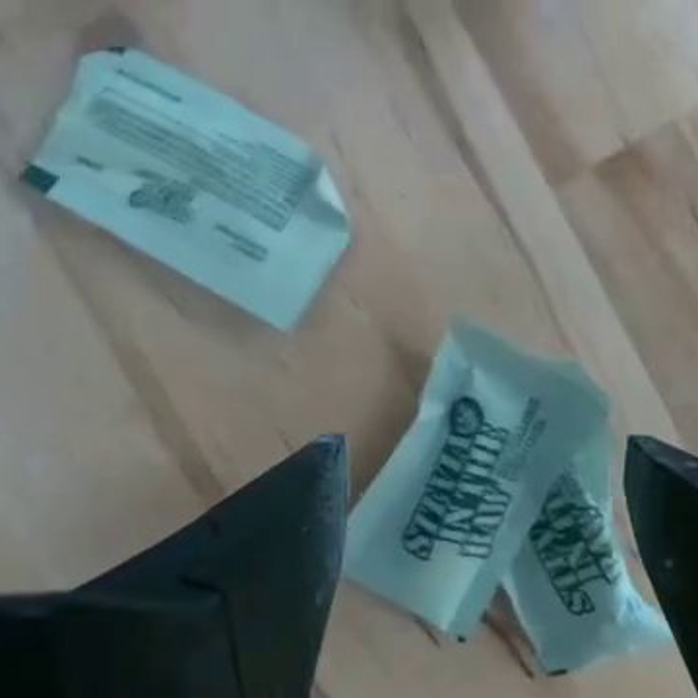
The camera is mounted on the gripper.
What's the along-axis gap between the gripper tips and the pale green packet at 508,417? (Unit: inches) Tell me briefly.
I'd say 0.7 inches.
